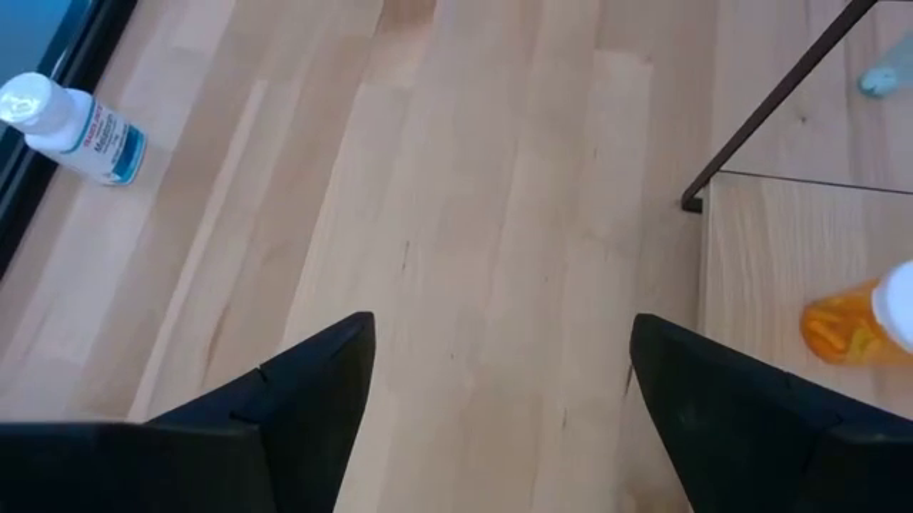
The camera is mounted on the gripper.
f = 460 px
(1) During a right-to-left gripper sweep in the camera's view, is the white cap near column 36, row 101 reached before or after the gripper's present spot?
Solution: after
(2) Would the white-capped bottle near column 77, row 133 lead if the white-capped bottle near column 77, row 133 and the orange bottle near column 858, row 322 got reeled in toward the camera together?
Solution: no
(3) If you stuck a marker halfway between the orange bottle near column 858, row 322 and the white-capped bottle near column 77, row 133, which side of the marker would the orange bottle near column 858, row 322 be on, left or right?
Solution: right
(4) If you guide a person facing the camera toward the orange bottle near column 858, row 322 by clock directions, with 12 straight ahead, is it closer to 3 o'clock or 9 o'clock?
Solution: 9 o'clock
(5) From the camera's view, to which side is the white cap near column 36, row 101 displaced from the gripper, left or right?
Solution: left
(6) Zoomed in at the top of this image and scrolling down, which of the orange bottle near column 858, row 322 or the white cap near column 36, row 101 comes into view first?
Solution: the white cap
